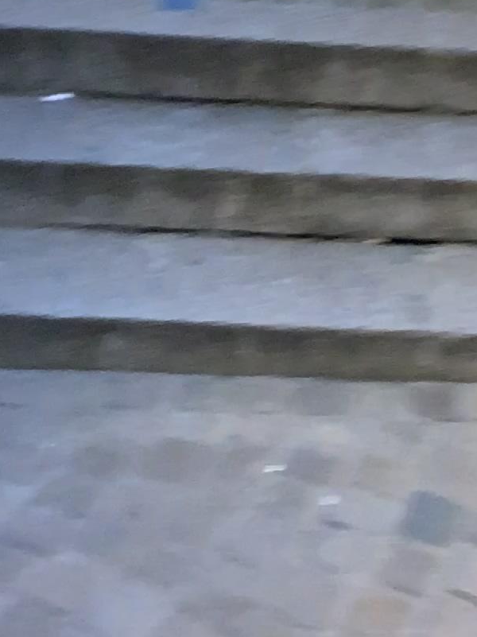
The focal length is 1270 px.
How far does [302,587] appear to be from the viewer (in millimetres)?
1747

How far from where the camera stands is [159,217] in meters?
2.33

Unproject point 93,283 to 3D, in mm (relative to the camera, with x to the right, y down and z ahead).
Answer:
(-247, -62, 2184)

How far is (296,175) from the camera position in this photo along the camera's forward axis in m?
2.33

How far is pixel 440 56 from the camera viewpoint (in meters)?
2.51

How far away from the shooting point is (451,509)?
6.21 feet

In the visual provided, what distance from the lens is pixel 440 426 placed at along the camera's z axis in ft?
6.76

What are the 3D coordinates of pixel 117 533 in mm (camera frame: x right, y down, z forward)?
(-169, 300, 1835)

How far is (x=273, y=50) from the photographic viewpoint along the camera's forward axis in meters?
2.51

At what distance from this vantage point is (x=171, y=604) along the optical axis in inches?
67.4

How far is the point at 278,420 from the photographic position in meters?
2.07
